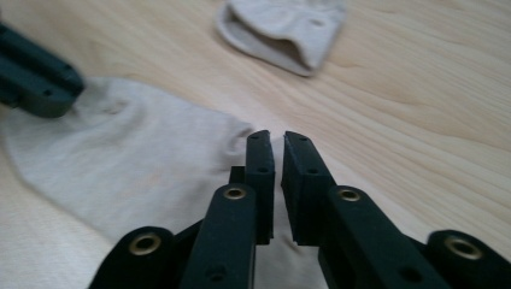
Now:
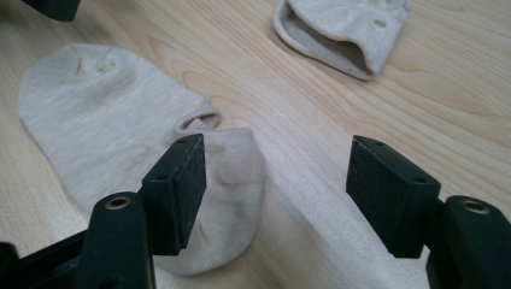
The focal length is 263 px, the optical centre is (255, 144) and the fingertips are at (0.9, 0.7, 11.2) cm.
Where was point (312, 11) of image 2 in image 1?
[252, 12]
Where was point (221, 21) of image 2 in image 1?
[165, 24]
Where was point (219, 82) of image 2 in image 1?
[163, 83]
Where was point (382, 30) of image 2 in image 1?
[319, 29]
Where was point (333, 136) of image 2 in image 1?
[275, 130]
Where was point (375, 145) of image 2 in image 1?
[298, 139]
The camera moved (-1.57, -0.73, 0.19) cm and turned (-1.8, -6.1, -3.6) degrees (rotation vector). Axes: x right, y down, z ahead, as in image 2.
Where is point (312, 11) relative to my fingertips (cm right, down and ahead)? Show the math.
Match in image 1: (252, 12)
Lens distortion: small
Corrected for the turn = (252, 12) rotated by (1.8, 6.1, 3.6) degrees = (289, 2)
Parallax in x = 289 - 312 = -23 px
Pixels from centre = 289 - 255 = 34 px
Depth = (focal length · move right - pixels from centre · move ahead) / parallax = (263 · (-1.57) - 34 · 0.19) / (-23) = (-412.91 - 6.46) / (-23) = -419.37 / (-23) = 18.2 cm
Right of the camera = (x - centre x) · depth / focal length = (312 - 255) · 18.2 / 263 = 3.9 cm
Down from the camera = (y - centre y) · depth / focal length = (11 - 144) · 18.2 / 263 = -9.2 cm
From the fingertips = (right, down, depth) - fingertips = (3.9, -9.2, 18.2) - (0.9, 0.7, 11.2) = (3.0, -9.9, 7.0) cm
If I closed now, would that point be between the fingertips? no
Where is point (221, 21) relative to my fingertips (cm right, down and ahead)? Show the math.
Match in image 1: (165, 24)
Lens distortion: small
Corrected for the turn = (165, 24) rotated by (1.8, 6.1, 3.6) degrees = (202, 13)
Parallax in x = 202 - 221 = -19 px
Pixels from centre = 202 - 255 = -53 px
Depth = (focal length · move right - pixels from centre · move ahead) / parallax = (263 · (-1.57) - (-53) · 0.19) / (-19) = (-412.91 - (-10.07)) / (-19) = -402.84 / (-19) = 21.2 cm
Right of the camera = (x - centre x) · depth / focal length = (221 - 255) · 21.2 / 263 = -2.7 cm
Down from the camera = (y - centre y) · depth / focal length = (21 - 144) · 21.2 / 263 = -9.9 cm
From the fingertips = (right, down, depth) - fingertips = (-2.7, -9.9, 21.2) - (0.9, 0.7, 11.2) = (-3.6, -10.6, 10.0) cm
If I closed now, would that point be between the fingertips? no
